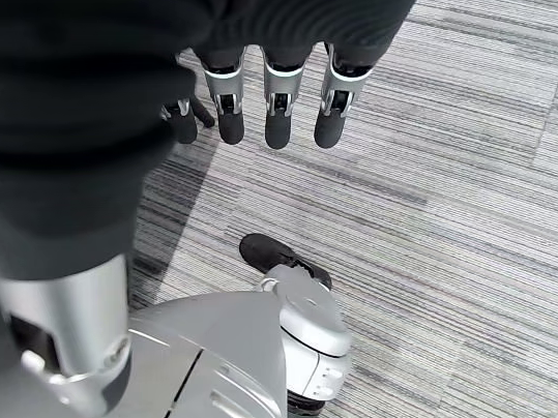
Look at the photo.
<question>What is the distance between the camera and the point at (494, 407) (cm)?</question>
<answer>Roughly 53.6 cm</answer>
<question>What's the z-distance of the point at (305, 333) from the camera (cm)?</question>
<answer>Roughly 29.4 cm</answer>
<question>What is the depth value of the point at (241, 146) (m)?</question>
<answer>Roughly 0.673 m</answer>
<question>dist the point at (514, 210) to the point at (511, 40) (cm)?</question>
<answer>Roughly 29.9 cm</answer>
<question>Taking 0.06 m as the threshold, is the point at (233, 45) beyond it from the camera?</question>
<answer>Yes</answer>
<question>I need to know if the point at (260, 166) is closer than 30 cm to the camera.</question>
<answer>No</answer>
